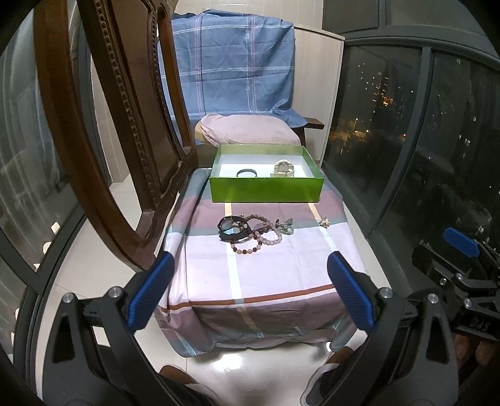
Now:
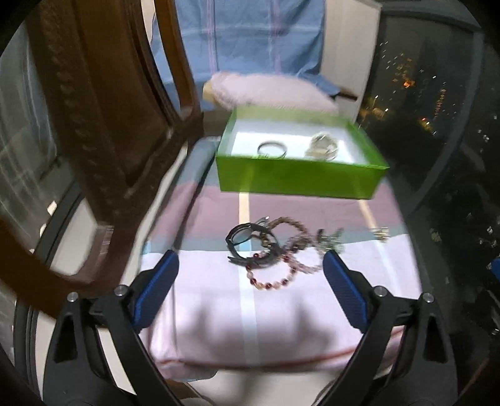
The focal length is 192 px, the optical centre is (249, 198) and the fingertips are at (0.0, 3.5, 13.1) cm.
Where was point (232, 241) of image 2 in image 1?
[221, 228]
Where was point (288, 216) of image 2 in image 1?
[257, 214]
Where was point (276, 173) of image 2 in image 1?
[250, 189]
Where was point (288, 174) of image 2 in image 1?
[258, 189]
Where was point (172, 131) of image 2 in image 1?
[180, 162]
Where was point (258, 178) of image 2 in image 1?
[238, 192]
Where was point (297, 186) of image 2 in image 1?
[264, 196]
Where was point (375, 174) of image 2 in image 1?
[319, 184]
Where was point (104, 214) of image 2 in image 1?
[151, 204]
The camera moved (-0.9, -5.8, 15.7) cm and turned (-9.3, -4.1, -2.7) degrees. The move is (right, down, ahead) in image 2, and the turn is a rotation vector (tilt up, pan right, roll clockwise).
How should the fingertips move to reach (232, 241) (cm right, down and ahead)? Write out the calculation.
Match in image 1: (221, 228)
Lens distortion: small
With the camera's turn undone = (221, 228) rotated by (9.3, 4.1, 2.7) degrees = (235, 195)
Shift in y = 195 - 241 = -46 px
Pixels from centre = 195 - 198 = -3 px
Depth = (focal length × move down - pixels from centre × move ahead) / shift = (192 × (-5.8) - (-3) × 15.7) / (-46) = (-1113.6 - (-47.1)) / (-46) = -1066.5 / (-46) = 23.2 cm
Right of the camera ≈ -2.1 cm
Down from the camera ≈ 5.3 cm
From the fingertips = (right, down, depth) - fingertips = (-2.1, 5.3, 23.2) - (0.0, 3.5, 13.1) = (-2.1, 1.8, 10.1) cm
Would the fingertips close on that exact spot? no
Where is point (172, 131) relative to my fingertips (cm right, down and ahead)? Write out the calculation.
Match in image 1: (180, 162)
Lens distortion: too large to triangulate
Depth by eye ≈ 26.0 cm
Right of the camera ≈ -11.7 cm
Down from the camera ≈ -10.0 cm
From the fingertips = (right, down, depth) - fingertips = (-11.7, -10.0, 26.0) - (0.0, 3.5, 13.1) = (-11.7, -13.5, 12.9) cm
Would the fingertips close on that exact spot? no
